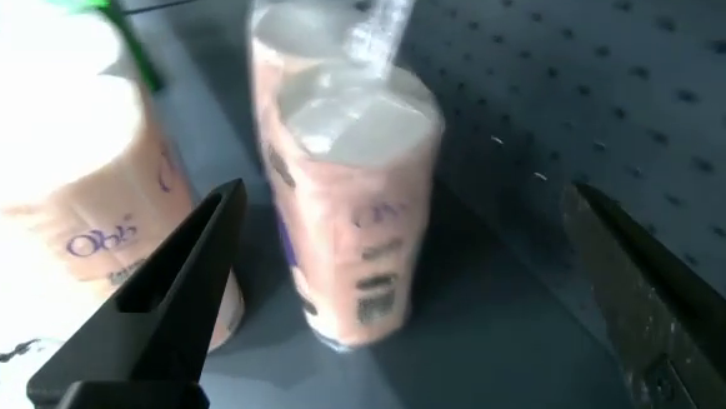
What is the depth value of the surface at (x=614, y=111)?
240 mm

What is the depth value of the surface at (x=251, y=254)?
347 mm

What is the depth value of the surface at (x=632, y=3)?
217 mm

